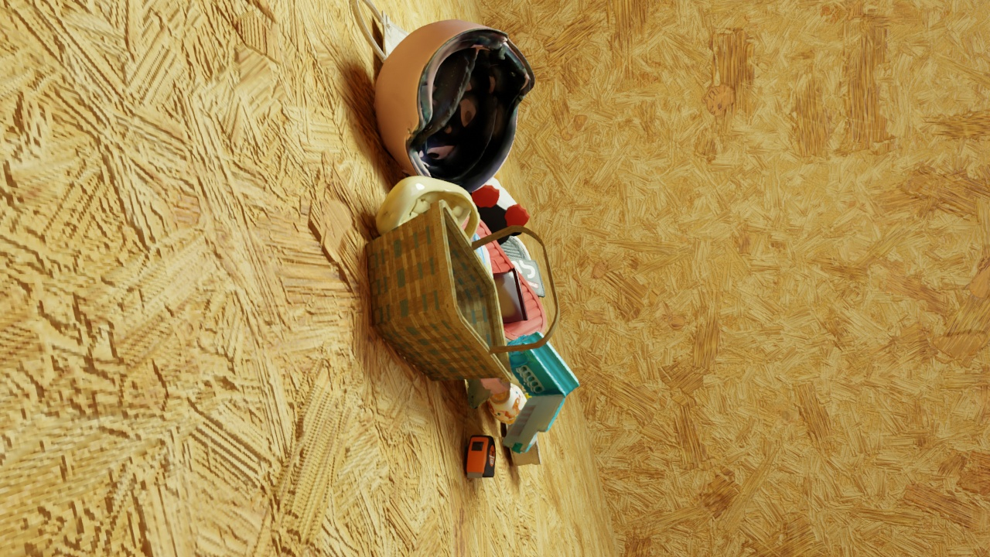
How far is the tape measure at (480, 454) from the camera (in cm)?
97.4
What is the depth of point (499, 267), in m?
1.19
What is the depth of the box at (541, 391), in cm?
102.1
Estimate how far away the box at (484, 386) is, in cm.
104.6
